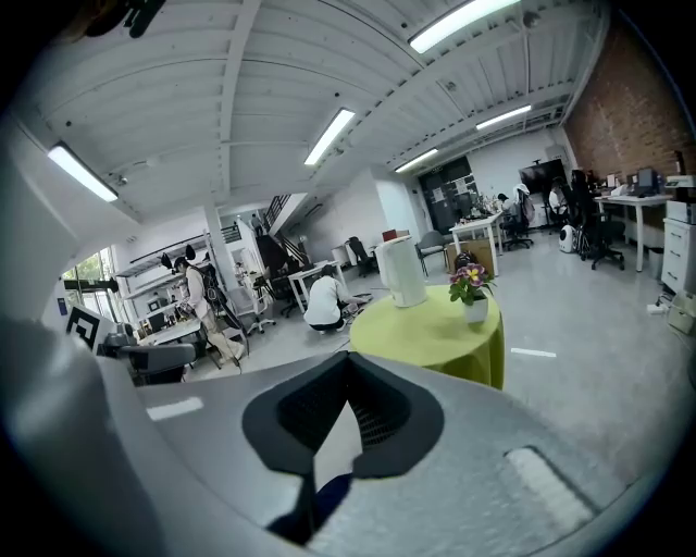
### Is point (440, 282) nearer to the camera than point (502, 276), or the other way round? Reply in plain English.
Point (502, 276) is closer to the camera.

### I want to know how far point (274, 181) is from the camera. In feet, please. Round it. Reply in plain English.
Maybe 10 feet.

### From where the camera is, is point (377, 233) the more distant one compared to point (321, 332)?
yep

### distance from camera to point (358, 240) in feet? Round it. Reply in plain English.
Point (358, 240) sits about 13 feet away.

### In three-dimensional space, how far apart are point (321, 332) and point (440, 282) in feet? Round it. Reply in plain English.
I get 6 feet.

